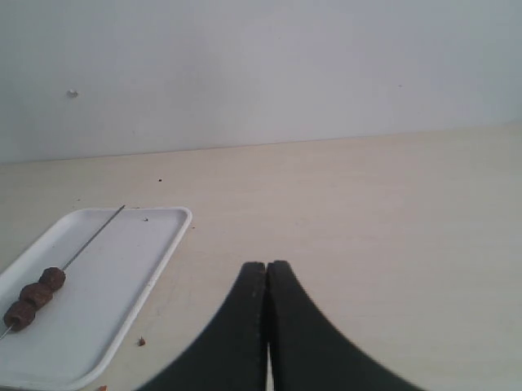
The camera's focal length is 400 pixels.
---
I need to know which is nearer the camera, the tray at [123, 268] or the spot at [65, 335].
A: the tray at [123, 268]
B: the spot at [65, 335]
B
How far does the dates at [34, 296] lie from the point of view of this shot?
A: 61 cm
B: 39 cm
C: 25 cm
B
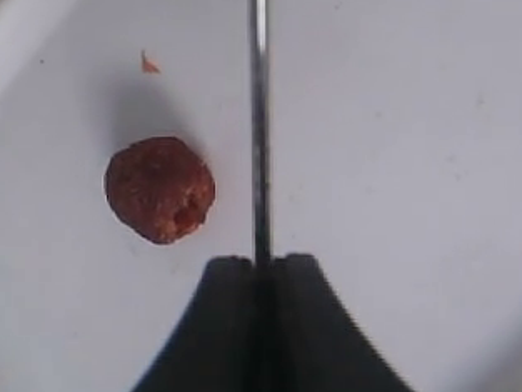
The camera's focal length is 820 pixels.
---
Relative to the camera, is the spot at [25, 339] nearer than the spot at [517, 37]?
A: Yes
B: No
B
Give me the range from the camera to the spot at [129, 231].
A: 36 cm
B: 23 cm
B
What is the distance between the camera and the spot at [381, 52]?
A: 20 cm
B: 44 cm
A
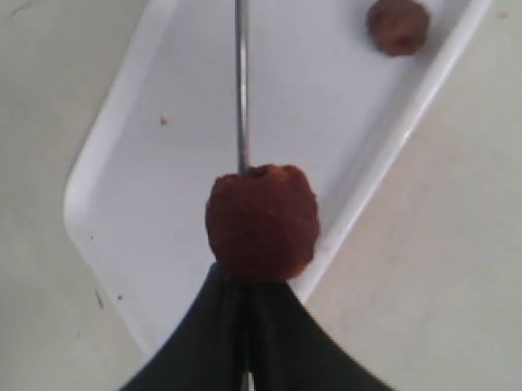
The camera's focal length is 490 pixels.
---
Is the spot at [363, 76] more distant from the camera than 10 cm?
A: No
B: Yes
B
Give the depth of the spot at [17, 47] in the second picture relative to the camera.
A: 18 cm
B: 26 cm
B
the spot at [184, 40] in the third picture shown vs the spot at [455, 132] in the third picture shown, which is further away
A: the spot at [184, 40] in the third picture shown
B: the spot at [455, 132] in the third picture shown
A
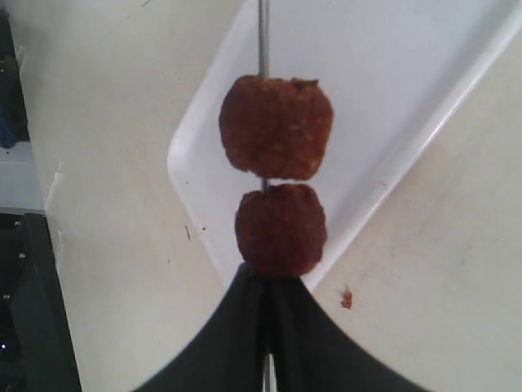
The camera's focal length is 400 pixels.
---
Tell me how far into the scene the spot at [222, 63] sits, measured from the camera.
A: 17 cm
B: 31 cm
B
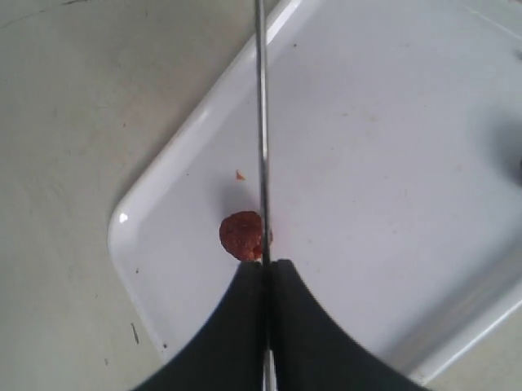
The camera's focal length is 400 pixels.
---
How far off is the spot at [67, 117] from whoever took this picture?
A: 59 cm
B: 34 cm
B
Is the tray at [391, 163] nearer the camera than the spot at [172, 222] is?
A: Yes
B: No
A
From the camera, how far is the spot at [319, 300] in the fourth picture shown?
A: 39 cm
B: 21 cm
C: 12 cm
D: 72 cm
B
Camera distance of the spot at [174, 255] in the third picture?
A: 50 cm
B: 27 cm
B
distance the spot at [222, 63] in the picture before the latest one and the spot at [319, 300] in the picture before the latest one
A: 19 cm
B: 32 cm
A
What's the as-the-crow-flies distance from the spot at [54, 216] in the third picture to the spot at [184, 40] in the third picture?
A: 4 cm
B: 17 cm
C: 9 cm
B
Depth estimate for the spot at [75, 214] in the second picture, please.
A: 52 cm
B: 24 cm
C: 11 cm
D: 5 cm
B
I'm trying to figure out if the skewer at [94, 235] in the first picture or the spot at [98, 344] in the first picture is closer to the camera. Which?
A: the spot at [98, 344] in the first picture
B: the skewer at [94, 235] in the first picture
A
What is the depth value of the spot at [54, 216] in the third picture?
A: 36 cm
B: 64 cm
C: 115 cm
A
